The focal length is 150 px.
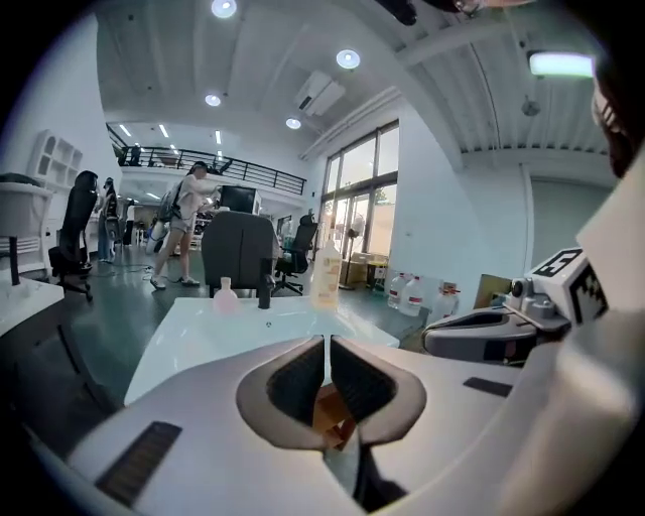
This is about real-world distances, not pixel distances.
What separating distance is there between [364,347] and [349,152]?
20.047 ft

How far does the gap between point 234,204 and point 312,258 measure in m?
4.23

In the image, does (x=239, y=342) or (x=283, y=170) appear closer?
(x=239, y=342)

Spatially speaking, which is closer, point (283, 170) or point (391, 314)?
point (391, 314)

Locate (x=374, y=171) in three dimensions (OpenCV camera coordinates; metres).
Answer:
(1.350, -2.400, 3.718)

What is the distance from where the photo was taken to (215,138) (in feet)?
14.04

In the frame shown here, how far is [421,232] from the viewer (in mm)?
2492

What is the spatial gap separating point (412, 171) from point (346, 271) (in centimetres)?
248.3

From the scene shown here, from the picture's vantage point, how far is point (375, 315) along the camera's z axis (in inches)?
70.26

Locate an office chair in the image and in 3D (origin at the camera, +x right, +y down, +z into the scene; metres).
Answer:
[240, 253], at (-0.458, -0.034, 0.767)

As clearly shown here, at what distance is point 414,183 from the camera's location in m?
2.59

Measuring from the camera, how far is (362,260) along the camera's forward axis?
335.2cm

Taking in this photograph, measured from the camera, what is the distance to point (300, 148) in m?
5.80

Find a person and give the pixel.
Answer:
(186, 227)

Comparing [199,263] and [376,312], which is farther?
[199,263]

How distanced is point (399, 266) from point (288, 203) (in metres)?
5.14

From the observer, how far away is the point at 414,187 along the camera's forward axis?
8.496 ft

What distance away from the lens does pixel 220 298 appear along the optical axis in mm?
411

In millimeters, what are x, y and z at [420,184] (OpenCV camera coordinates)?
(1844, -1443, 2484)
